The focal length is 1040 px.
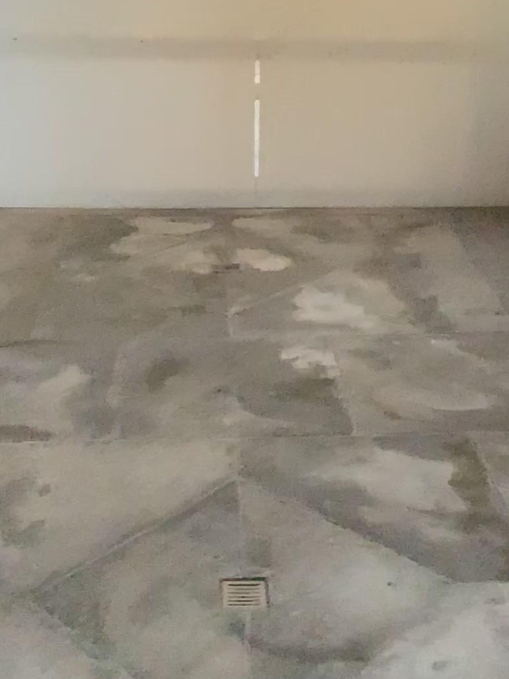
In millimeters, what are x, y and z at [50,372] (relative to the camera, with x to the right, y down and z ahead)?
(-942, 148, 4876)

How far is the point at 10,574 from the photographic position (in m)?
3.50

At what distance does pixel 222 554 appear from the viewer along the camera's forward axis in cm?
362

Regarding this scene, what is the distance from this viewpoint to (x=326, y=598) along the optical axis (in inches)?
134

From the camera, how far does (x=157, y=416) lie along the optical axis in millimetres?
4517

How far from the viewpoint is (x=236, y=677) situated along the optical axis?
10.1 ft

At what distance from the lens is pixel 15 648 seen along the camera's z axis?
318 centimetres

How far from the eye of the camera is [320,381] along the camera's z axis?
4809 mm

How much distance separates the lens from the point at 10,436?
4341 mm

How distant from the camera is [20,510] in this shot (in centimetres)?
384
